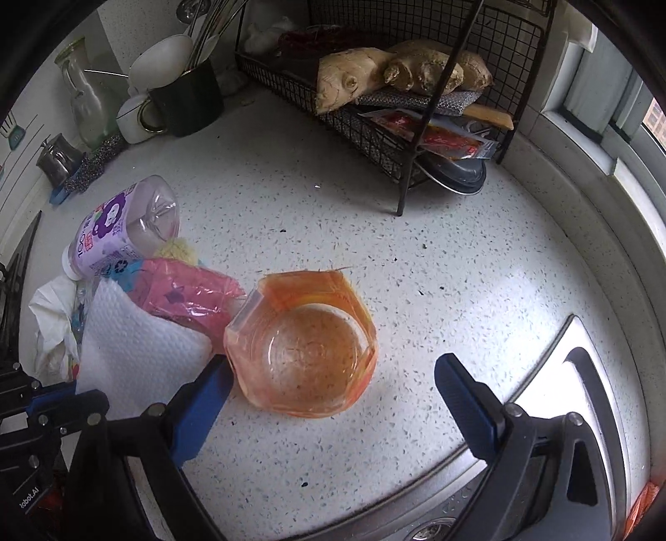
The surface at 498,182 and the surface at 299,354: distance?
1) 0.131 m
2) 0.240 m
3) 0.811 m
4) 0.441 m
2
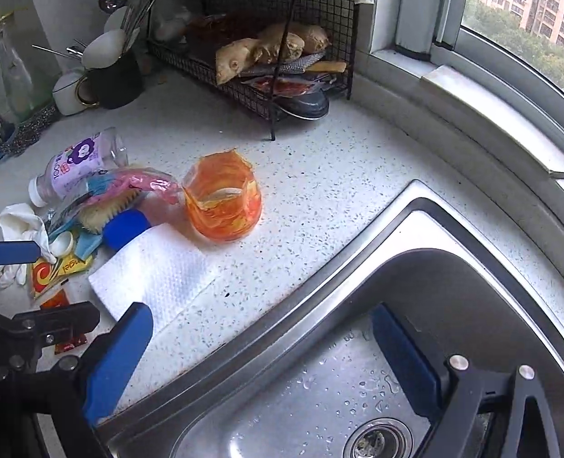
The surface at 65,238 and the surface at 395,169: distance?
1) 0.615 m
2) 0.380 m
2
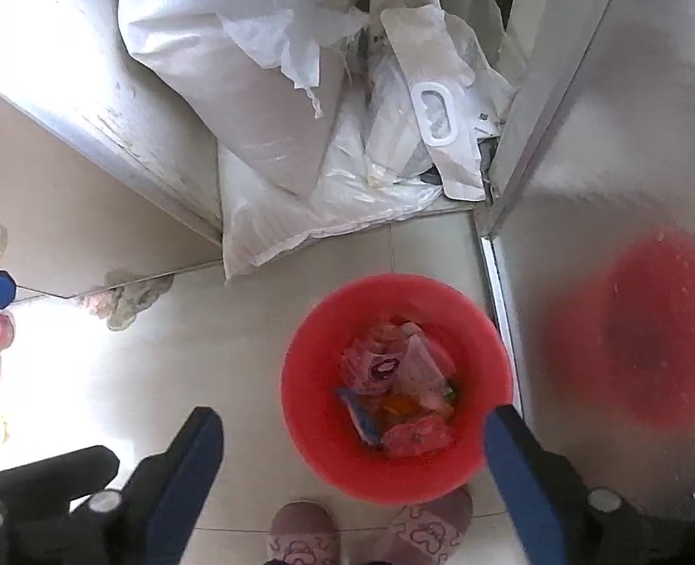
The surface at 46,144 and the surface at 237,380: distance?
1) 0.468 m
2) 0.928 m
1
